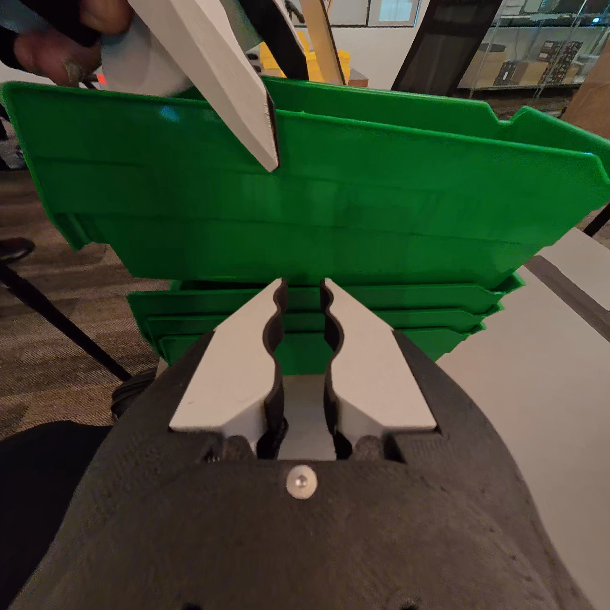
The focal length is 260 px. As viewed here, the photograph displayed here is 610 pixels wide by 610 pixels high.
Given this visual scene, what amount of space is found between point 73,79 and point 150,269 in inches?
3.73

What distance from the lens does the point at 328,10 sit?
1.48m

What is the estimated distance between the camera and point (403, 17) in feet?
12.07

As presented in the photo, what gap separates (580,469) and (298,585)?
0.35m

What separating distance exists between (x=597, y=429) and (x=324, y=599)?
386 mm

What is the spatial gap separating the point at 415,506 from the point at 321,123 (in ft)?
0.43

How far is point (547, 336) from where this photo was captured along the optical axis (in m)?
0.34

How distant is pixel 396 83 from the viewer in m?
1.33

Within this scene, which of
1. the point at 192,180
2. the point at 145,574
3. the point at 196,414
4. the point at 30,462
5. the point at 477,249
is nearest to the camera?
the point at 145,574

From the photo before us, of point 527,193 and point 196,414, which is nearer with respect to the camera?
point 196,414

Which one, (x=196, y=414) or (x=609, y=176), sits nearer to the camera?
(x=196, y=414)

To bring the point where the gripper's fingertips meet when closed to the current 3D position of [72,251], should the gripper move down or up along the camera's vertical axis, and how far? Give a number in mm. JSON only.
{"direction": "up", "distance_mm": 308}

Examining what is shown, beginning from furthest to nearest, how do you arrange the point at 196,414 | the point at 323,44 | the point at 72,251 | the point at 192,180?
the point at 72,251, the point at 323,44, the point at 192,180, the point at 196,414

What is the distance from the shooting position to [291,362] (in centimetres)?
25.9

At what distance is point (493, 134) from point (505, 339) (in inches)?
10.10

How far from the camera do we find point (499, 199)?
0.444 ft

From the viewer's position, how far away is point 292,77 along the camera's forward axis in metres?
0.16

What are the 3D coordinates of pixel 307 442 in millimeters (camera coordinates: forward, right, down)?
(256, 3, 137)

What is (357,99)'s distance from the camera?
17.0 centimetres

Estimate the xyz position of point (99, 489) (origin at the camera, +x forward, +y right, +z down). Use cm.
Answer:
(5.1, -4.1, 3.7)

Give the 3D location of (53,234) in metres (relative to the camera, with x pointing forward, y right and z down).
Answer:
(1.654, -1.627, -0.457)

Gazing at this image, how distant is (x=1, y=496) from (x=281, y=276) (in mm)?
320

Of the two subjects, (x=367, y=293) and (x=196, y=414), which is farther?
(x=367, y=293)

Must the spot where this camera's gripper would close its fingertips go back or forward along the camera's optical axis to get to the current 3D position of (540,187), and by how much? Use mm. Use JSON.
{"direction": "back", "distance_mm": 23}

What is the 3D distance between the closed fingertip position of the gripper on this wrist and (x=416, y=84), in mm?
1564

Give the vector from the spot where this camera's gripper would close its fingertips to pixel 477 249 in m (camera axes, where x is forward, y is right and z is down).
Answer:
(0.010, 0.109, -0.020)

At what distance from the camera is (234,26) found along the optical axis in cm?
14.4
